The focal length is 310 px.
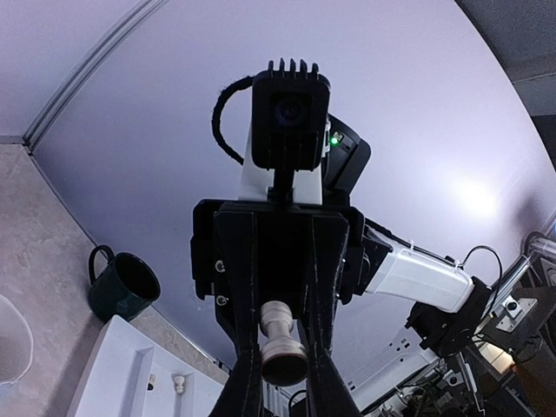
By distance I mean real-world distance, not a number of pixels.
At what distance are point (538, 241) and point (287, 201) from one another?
2.538ft

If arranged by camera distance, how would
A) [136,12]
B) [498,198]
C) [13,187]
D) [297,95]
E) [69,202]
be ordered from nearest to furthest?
[297,95] < [13,187] < [136,12] < [69,202] < [498,198]

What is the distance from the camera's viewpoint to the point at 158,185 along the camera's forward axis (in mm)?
566

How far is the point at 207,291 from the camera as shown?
0.180m

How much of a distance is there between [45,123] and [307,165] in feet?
2.146

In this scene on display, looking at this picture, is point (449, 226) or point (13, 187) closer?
point (13, 187)

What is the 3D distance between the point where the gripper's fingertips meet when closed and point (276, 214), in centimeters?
7.6

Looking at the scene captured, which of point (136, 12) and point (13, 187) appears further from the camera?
point (136, 12)

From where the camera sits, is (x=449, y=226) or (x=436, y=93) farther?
(x=449, y=226)

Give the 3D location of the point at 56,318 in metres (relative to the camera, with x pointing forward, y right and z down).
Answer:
(0.314, -0.294, 0.145)

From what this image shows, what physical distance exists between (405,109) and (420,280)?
0.392 m

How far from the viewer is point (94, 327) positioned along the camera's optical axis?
0.365 m

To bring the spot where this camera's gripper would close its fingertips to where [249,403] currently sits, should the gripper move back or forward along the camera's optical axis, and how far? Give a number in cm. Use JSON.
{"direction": "back", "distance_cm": 3.1}

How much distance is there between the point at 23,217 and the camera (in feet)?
1.206

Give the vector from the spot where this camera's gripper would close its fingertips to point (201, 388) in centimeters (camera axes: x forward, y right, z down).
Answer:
(35.0, -13.0, 25.1)

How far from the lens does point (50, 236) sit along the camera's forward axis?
404 millimetres

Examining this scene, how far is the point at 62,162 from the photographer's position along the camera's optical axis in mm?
544

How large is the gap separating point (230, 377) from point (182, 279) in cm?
56.7

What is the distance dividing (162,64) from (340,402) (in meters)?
0.617

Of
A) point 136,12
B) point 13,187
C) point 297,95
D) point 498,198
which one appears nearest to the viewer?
point 297,95

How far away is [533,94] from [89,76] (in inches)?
112.51

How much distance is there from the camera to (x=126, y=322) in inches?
15.09

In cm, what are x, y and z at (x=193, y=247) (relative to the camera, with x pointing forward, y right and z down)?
(17.1, -4.9, 2.2)

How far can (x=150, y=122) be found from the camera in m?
0.545

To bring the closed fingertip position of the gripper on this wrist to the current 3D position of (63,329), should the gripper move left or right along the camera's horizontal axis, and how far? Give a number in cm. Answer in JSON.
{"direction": "left", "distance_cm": 28.3}

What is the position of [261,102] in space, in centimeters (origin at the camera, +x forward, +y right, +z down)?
(13.3, -0.8, -4.8)

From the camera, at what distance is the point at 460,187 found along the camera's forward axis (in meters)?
0.598
